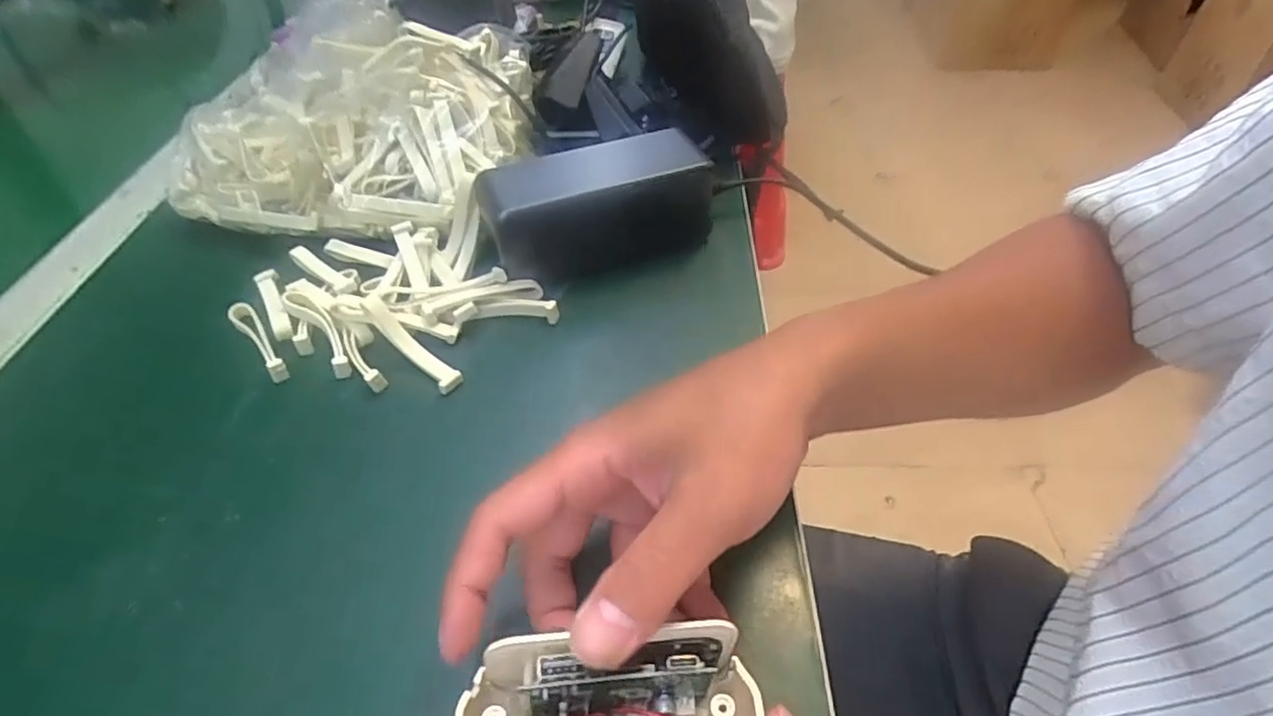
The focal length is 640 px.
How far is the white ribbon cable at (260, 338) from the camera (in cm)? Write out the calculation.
Opposite edges: (234, 303), (287, 379)
Real span: about 4.9 cm
Span in the image = sqrt((287 - 234)^2 + (379 - 303)^2) = 93 px
Depth = focal length * real span / span in the image = 640 * 4.9 / 93 = 33.7 cm
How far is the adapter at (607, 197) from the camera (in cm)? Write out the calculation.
Opposite edges: (484, 222), (712, 164)
Real span: about 13.6 cm
Span in the image = sqrt((712 - 484)^2 + (222 - 164)^2) = 235 px
Depth = focal length * real span / span in the image = 640 * 13.6 / 235 = 37.0 cm
